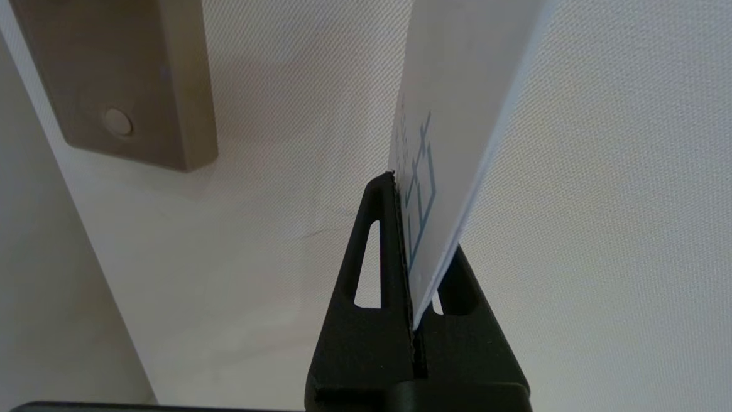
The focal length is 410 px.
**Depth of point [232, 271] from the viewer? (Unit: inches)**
9.8 in

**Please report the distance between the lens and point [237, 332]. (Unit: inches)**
11.4 in

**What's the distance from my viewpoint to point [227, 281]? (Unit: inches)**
10.1 in

